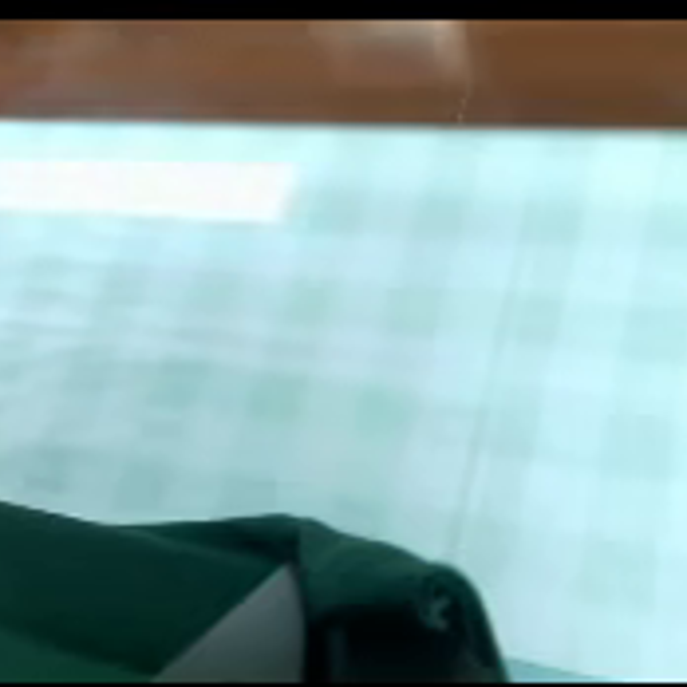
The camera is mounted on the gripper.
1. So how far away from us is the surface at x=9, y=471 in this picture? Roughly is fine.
644 millimeters.
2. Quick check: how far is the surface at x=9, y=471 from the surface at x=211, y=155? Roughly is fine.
289 millimeters.
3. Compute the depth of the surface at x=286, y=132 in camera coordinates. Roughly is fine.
714 millimeters.
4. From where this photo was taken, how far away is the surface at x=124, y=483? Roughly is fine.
613 millimeters.
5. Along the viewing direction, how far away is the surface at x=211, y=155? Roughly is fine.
725 millimeters.
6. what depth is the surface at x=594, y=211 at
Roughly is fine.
609 millimeters.
